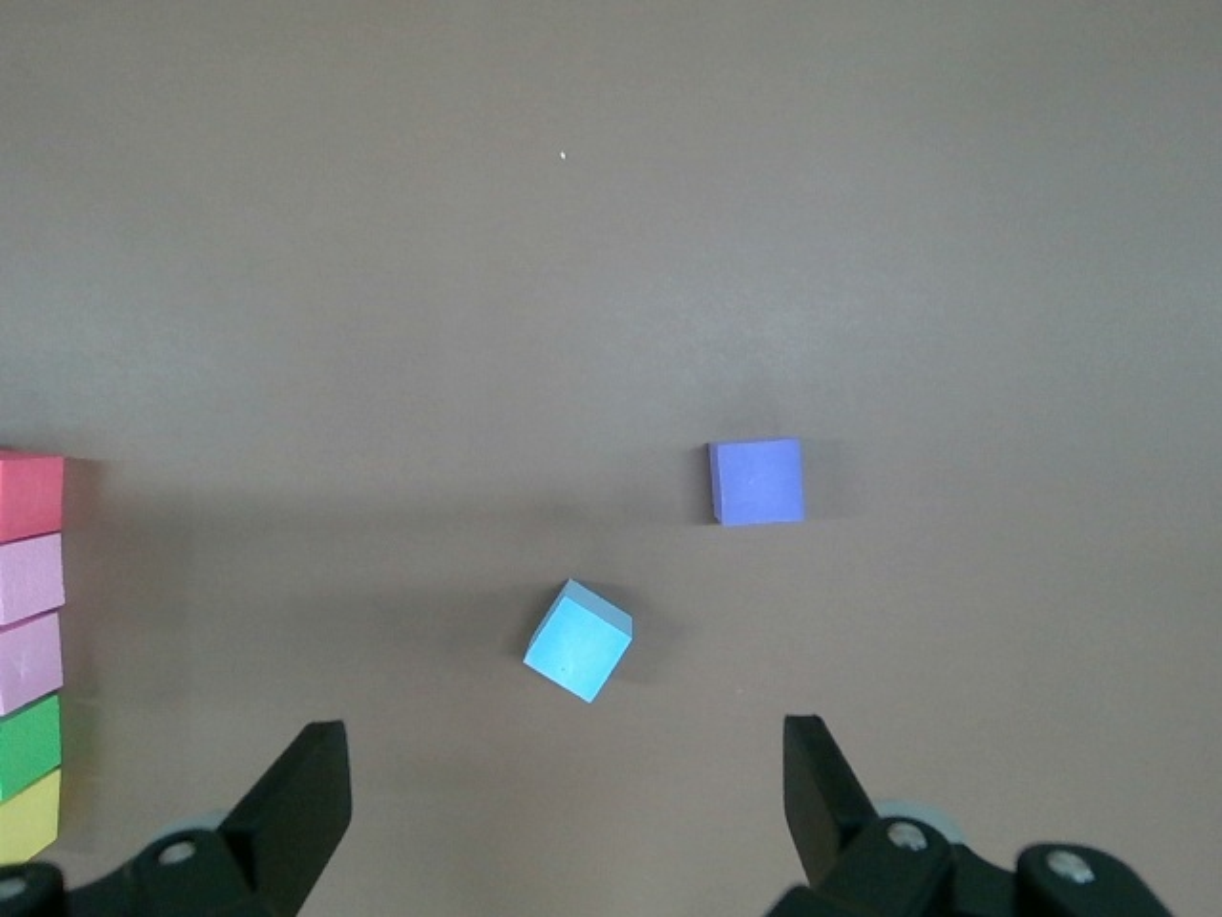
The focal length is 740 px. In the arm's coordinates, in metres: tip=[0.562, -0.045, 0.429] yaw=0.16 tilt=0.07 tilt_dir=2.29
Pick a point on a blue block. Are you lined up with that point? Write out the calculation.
Blue block: at (583, 635)
Spot straight below the gripper: (616, 503)
Offset right in the picture ~ -0.025 m
Offset up in the picture ~ -0.090 m
Picture right, in the arm's axes = (cos(yaw), sin(yaw)) = (cos(0.16), sin(0.16)) = (0.987, 0.159)
Picture up, in the arm's axes = (-sin(yaw), cos(yaw)) = (-0.159, 0.987)
Move = offset right * picture right + offset up * picture up = -0.025 * (0.987, 0.159) + (-0.090) * (-0.159, 0.987) = (-0.010, -0.093) m
New position = tip + move = (0.562, -0.045) + (-0.010, -0.093) = (0.552, -0.138) m
Length of the move = sqrt((-0.010)**2 + (-0.093)**2) = 0.094 m
Lined up (within 0.02 m)? 0.094 >= 0.02, so no
